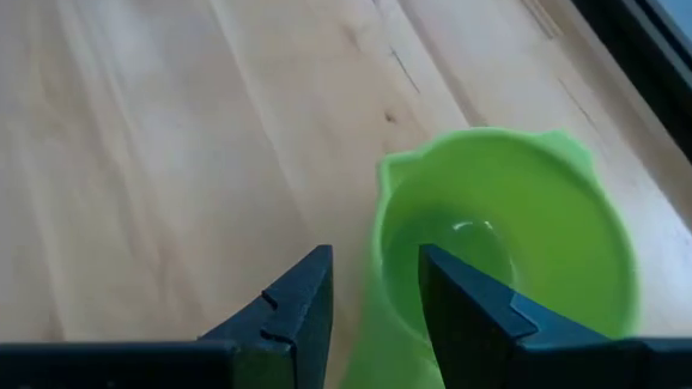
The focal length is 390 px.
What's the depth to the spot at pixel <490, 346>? That's 6.6 cm.
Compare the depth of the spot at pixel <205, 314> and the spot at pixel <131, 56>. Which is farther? The spot at pixel <131, 56>, it's more distant.
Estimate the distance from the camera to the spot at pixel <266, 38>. Roughly 17.9 cm from the viewpoint.
